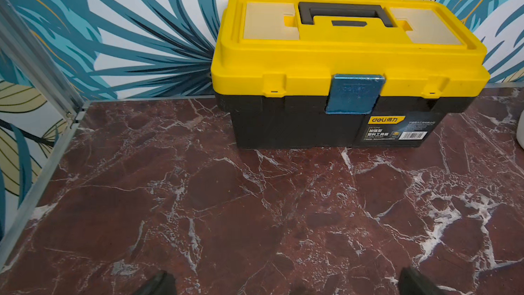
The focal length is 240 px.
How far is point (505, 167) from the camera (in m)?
0.419
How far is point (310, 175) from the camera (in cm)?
38.3
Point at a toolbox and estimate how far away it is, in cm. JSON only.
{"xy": [332, 71], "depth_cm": 28.5}
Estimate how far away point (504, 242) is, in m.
0.335
